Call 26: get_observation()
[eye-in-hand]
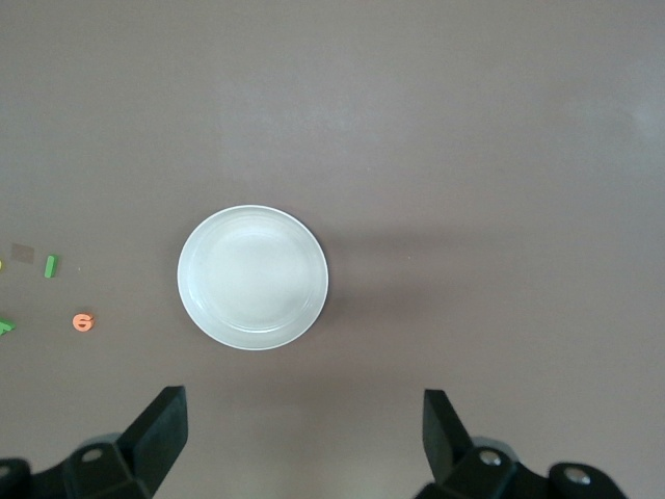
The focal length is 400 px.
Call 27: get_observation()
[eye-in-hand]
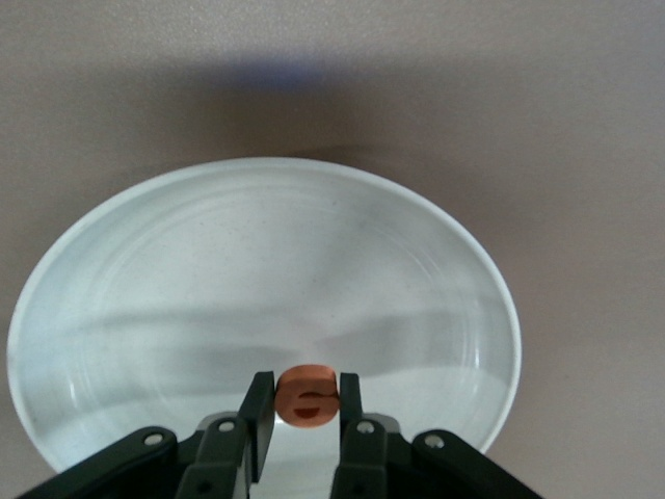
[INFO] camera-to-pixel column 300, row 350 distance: 18 cm
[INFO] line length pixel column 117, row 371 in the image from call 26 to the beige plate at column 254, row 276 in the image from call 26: 25 cm
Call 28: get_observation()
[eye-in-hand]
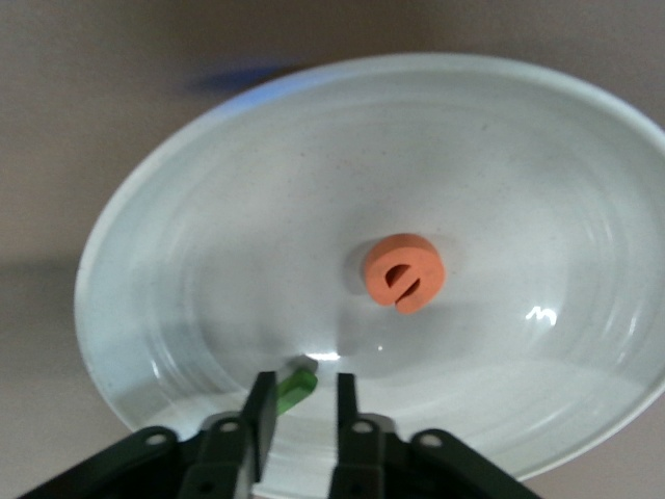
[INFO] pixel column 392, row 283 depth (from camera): 13 cm
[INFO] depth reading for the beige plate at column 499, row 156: 11 cm
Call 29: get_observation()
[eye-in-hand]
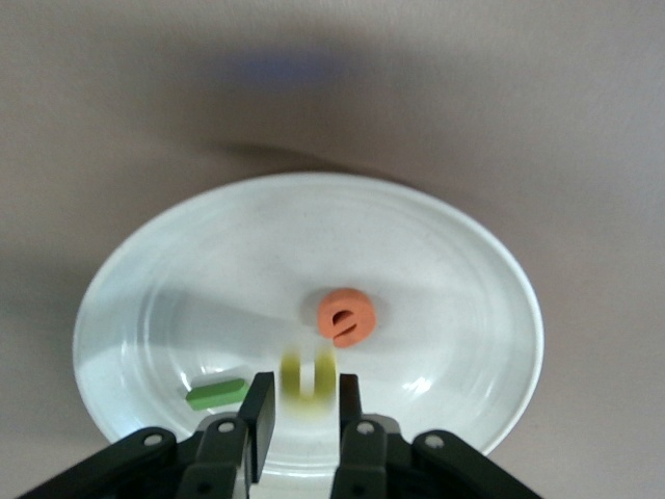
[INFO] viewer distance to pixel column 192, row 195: 16 cm
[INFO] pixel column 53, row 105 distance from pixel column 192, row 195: 6 cm
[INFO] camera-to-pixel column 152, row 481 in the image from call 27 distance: 10 cm
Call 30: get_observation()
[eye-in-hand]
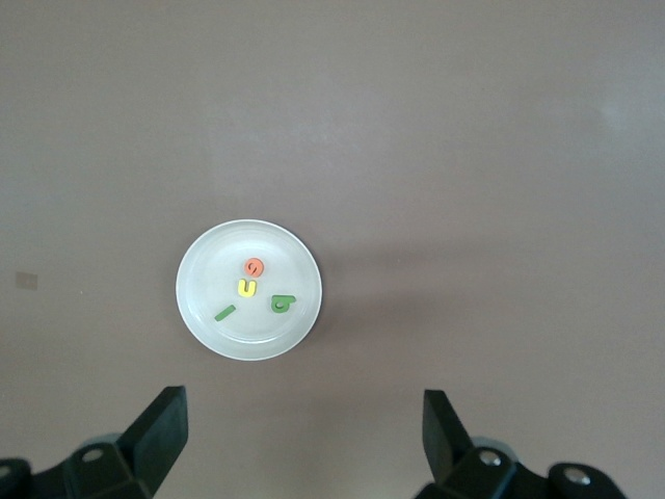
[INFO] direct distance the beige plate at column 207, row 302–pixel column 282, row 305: 11 cm
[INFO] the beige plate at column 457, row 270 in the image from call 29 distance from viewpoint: 17 cm
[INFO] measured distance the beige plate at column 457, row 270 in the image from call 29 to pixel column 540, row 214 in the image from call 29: 4 cm
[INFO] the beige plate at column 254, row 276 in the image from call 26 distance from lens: 55 cm
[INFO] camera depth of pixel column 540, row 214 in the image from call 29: 17 cm
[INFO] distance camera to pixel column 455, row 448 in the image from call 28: 11 cm
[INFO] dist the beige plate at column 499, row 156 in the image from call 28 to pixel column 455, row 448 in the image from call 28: 8 cm
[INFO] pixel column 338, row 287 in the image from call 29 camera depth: 18 cm
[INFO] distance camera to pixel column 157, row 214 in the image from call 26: 54 cm
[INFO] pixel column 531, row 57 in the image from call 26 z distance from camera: 51 cm
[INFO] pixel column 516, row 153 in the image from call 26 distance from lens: 53 cm
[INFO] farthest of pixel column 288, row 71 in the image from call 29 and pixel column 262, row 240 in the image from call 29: Pixel column 262, row 240 in the image from call 29
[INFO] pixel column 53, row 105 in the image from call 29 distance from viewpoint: 14 cm
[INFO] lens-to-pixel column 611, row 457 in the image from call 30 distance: 62 cm
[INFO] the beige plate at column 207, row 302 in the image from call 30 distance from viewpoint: 57 cm
